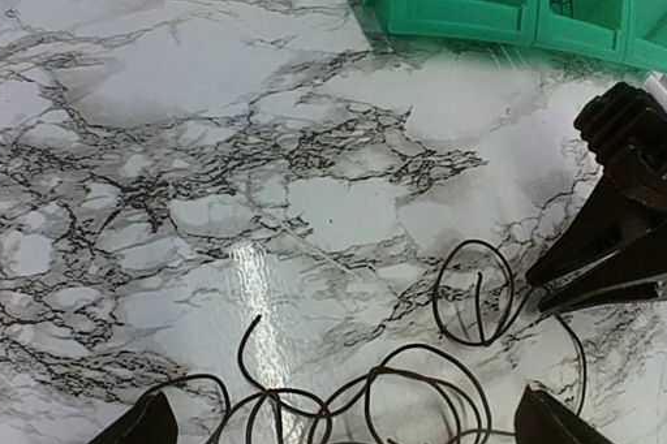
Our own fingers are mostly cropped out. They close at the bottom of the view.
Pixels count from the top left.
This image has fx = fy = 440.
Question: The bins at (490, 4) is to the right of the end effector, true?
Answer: Yes.

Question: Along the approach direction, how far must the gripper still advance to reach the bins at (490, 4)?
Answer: 24.9 centimeters in the pointing direction.

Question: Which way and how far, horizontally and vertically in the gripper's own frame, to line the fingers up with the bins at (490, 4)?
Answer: Move 10.4 centimeters to the right and 9.3 centimeters up.

